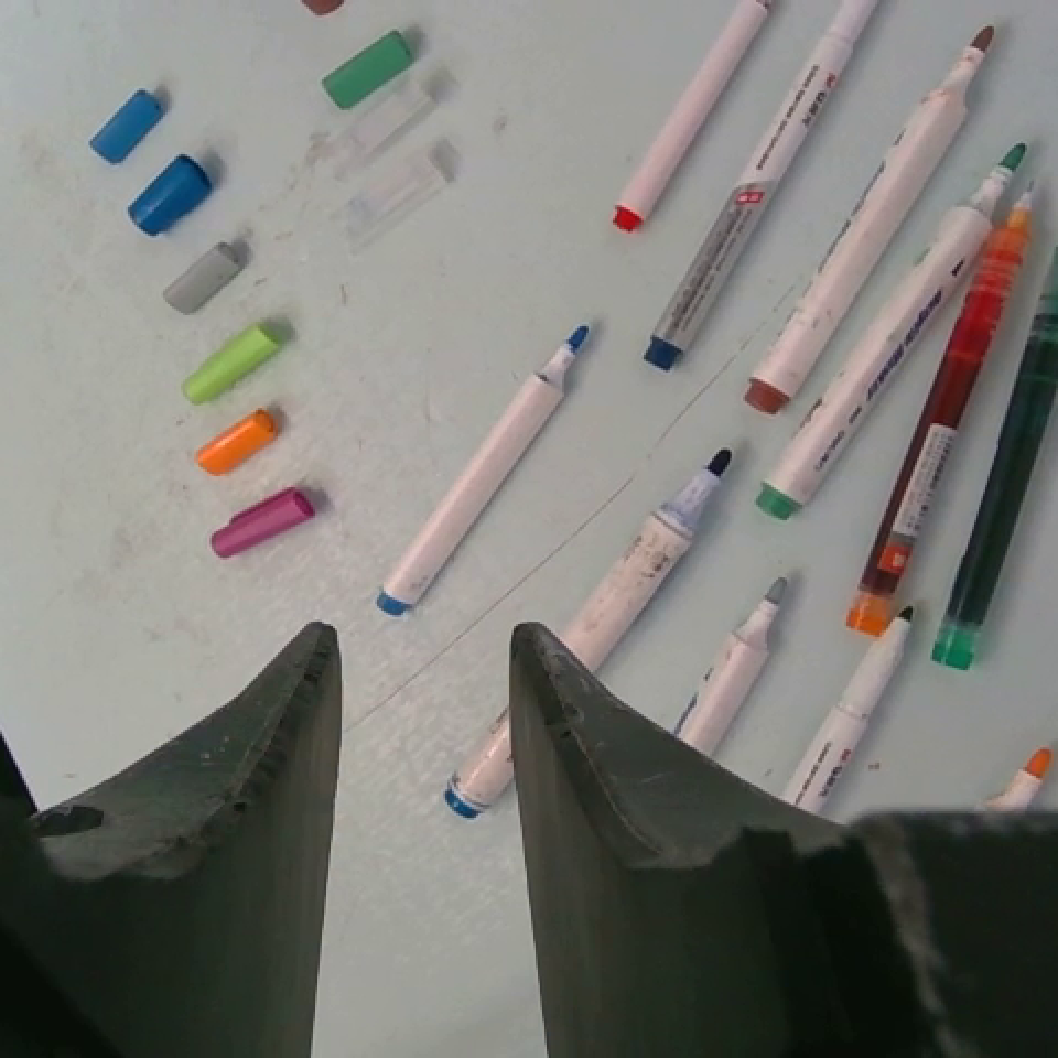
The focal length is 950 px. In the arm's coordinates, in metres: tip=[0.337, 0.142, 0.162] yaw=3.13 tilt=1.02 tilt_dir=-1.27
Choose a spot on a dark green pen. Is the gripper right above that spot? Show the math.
Dark green pen: pixel (1052, 331)
Where the gripper would land: (653, 615)
Offset right in the image ≈ 0.104 m
Offset up in the image ≈ 0.071 m
Image right, in the arm's axes = (cos(yaw), sin(yaw)) = (cos(3.13), sin(3.13)) = (-1.000, 0.012)
Image up, in the arm's axes = (-sin(yaw), cos(yaw)) = (-0.012, -1.000)
Move = offset right × image right + offset up × image up = 0.104 × (-1.000, 0.012) + 0.071 × (-0.012, -1.000) = (-0.105, -0.070) m
Goal = tip + move = (0.337, 0.142) + (-0.105, -0.070) = (0.232, 0.072) m
Distance to move = √((-0.105)² + (-0.070)²) = 0.126 m
Lined up (within 0.02 m)? 0.126 ≥ 0.02, so no
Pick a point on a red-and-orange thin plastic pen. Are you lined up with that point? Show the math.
Red-and-orange thin plastic pen: pixel (935, 439)
Where the gripper would land: (653, 615)
Offset right in the image ≈ 0.076 m
Offset up in the image ≈ 0.046 m
Image right, in the arm's axes = (cos(yaw), sin(yaw)) = (cos(3.13), sin(3.13)) = (-1.000, 0.012)
Image up, in the arm's axes = (-sin(yaw), cos(yaw)) = (-0.012, -1.000)
Move = offset right × image right + offset up × image up = 0.076 × (-1.000, 0.012) + 0.046 × (-0.012, -1.000) = (-0.077, -0.045) m
Goal = tip + move = (0.337, 0.142) + (-0.077, -0.045) = (0.260, 0.097) m
Distance to move = √((-0.077)² + (-0.045)²) = 0.089 m
Lined up (within 0.02 m)? 0.089 ≥ 0.02, so no
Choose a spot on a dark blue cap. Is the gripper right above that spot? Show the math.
Dark blue cap: pixel (135, 115)
Where the gripper would land: (653, 615)
Offset right in the image ≈ -0.196 m
Offset up in the image ≈ 0.195 m
Image right, in the arm's axes = (cos(yaw), sin(yaw)) = (cos(3.13), sin(3.13)) = (-1.000, 0.012)
Image up, in the arm's axes = (-sin(yaw), cos(yaw)) = (-0.012, -1.000)
Move = offset right × image right + offset up × image up = -0.196 × (-1.000, 0.012) + 0.195 × (-0.012, -1.000) = (0.194, -0.197) m
Goal = tip + move = (0.337, 0.142) + (0.194, -0.197) = (0.531, -0.055) m
Distance to move = √(0.194² + (-0.197)²) = 0.276 m
Lined up (within 0.02 m)? 0.276 ≥ 0.02, so no
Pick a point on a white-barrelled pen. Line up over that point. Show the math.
White-barrelled pen: pixel (538, 397)
Where the gripper would land: (653, 615)
Offset right in the image ≈ -0.032 m
Offset up in the image ≈ 0.067 m
Image right, in the arm's axes = (cos(yaw), sin(yaw)) = (cos(3.13), sin(3.13)) = (-1.000, 0.012)
Image up, in the arm's axes = (-sin(yaw), cos(yaw)) = (-0.012, -1.000)
Move = offset right × image right + offset up × image up = -0.032 × (-1.000, 0.012) + 0.067 × (-0.012, -1.000) = (0.031, -0.067) m
Goal = tip + move = (0.337, 0.142) + (0.031, -0.067) = (0.368, 0.075) m
Distance to move = √(0.031² + (-0.067)²) = 0.074 m
Lined up before the move (within 0.02 m)? 0.074 ≥ 0.02, so no
